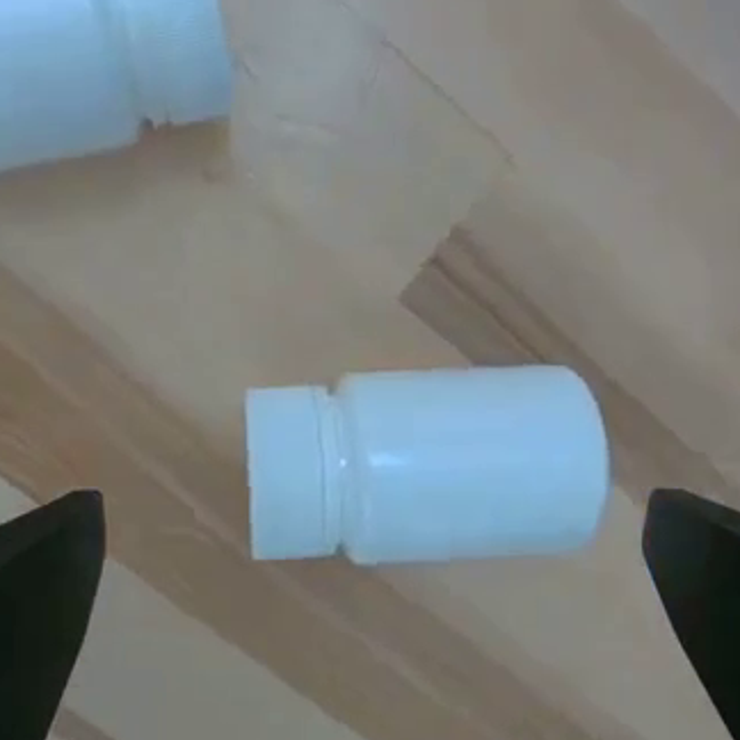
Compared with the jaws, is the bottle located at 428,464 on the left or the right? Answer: right
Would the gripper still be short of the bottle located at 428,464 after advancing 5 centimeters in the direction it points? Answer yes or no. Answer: no
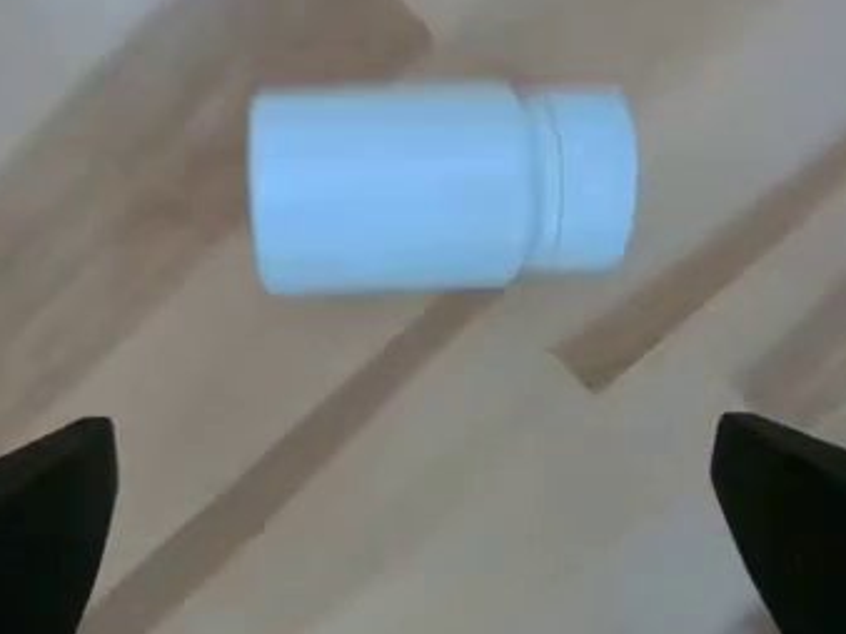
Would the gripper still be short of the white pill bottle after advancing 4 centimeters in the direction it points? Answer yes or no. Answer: yes
